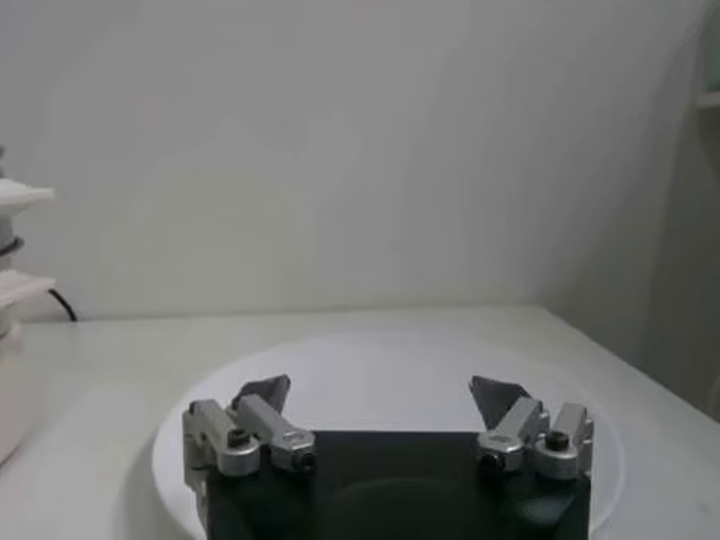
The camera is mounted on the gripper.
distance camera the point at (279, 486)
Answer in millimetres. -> 136 millimetres
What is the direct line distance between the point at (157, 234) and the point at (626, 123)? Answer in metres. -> 0.649 metres
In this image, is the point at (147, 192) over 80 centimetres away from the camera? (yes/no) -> no
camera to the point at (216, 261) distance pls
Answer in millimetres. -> 653 millimetres
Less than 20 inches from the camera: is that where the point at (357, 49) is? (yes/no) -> no
